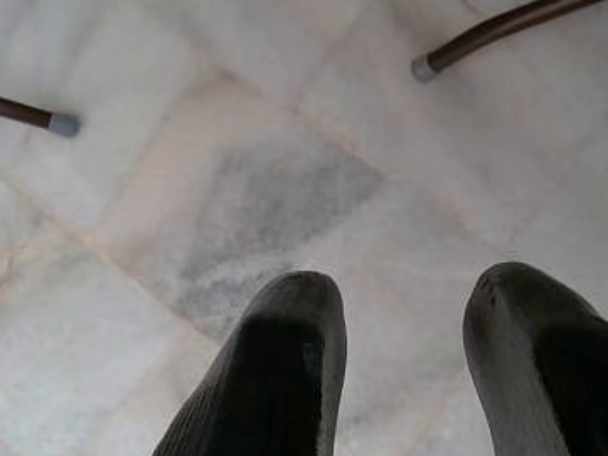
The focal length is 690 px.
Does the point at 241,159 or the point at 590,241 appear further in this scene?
the point at 241,159

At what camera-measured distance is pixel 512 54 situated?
0.728 m

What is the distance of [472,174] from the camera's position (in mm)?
707

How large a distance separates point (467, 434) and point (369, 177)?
284 mm

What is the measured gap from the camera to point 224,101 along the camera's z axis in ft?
2.677

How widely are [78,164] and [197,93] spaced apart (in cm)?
16.8

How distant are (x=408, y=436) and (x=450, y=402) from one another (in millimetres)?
53

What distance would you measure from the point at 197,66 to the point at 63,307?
1.061 feet

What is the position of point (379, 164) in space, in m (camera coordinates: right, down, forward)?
(0.083, -0.068, 0.739)

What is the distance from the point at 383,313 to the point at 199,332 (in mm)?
204

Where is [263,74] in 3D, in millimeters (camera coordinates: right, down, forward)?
(-45, -177, 811)

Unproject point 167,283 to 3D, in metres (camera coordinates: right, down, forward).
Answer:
(-0.151, 0.063, 0.780)

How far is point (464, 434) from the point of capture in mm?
650

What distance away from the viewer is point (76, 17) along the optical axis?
35.25 inches

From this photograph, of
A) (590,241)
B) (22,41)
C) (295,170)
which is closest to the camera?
(590,241)

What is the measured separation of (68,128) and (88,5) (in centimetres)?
16.5

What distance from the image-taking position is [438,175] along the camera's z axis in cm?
71.7

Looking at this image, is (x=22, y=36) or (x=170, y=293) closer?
(x=170, y=293)

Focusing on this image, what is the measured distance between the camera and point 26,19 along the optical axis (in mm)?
912

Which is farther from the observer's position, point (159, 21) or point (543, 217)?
point (159, 21)

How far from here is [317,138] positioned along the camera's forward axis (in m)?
0.768

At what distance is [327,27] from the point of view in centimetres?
80.5

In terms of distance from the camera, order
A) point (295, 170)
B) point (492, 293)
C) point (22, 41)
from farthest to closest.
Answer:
point (22, 41)
point (295, 170)
point (492, 293)
